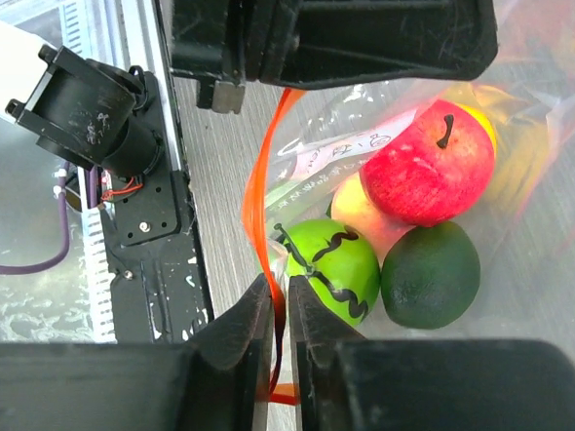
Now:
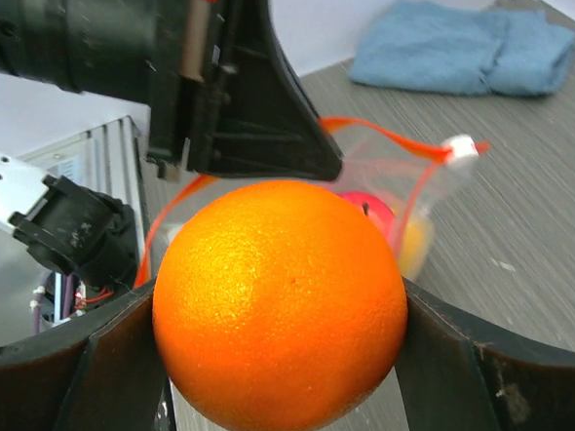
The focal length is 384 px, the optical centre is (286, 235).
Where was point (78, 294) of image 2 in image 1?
[104, 182]
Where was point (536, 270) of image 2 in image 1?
out of view
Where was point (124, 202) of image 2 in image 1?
[145, 69]
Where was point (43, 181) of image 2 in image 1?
[40, 55]
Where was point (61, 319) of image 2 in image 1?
[89, 209]
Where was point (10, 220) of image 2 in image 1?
[8, 110]
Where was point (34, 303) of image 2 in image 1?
[58, 189]
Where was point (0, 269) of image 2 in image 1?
[15, 143]
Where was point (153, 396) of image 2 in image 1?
on the gripper
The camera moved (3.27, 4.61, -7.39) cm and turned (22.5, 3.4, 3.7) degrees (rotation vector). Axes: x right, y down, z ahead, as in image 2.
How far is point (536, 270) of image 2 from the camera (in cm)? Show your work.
In image 1: out of view, so can't triangulate
Depth by eye ≈ 39.1 cm
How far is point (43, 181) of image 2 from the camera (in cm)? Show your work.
In image 1: (40, 55)
Lens distortion: small
With the camera's turn undone = (40, 55) rotated by (-22.5, -3.4, -3.7) degrees = (25, 229)
Shift in y = 229 - 181 = 48 px
Pixels from centre = 229 - 235 = -6 px
Depth = (focal length × move down - pixels from centre × move ahead) / shift = (384 × 4.61 - (-6) × (-7.39)) / 48 = (1770.24 - 44.34) / 48 = 1725.9 / 48 = 36.0 cm
